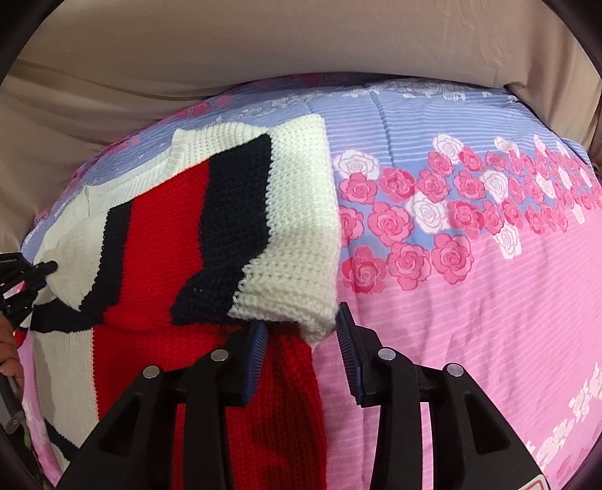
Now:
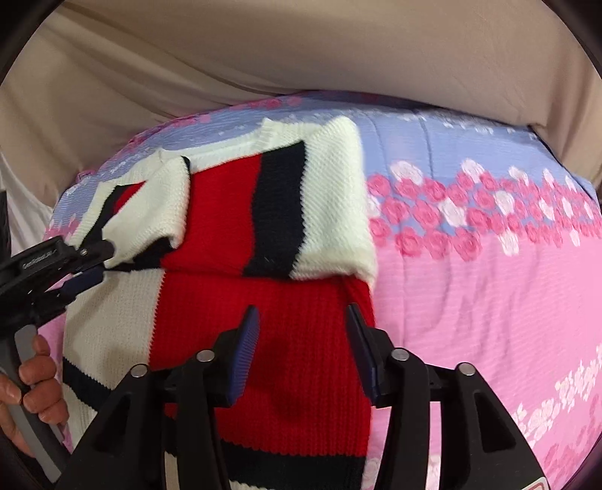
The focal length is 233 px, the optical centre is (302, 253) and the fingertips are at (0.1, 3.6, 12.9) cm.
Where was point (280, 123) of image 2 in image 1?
[193, 131]
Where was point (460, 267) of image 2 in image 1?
[445, 295]
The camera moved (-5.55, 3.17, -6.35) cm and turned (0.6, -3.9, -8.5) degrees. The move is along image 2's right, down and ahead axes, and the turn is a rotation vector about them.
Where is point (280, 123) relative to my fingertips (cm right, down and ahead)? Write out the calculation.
Match in image 1: (193, 131)
Lens distortion: too large to triangulate
Depth by eye ≈ 28.2 cm
Right of the camera ≈ -3.1 cm
Down from the camera ≈ -17.8 cm
From the fingertips = (right, down, depth) - fingertips = (-3.1, -17.8, 28.2) - (0.1, 3.6, 12.9) = (-3.2, -21.4, 15.3) cm
Is that point where the fingertips would close? no
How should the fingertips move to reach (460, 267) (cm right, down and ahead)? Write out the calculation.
Match in image 1: (445, 295)
Lens distortion: too large to triangulate
Depth by eye ≈ 19.4 cm
Right of the camera ≈ 15.8 cm
Down from the camera ≈ 1.3 cm
From the fingertips = (right, down, depth) - fingertips = (15.8, 1.3, 19.4) - (0.1, 3.6, 12.9) = (15.7, -2.3, 6.5) cm
Is that point where the fingertips would close? no
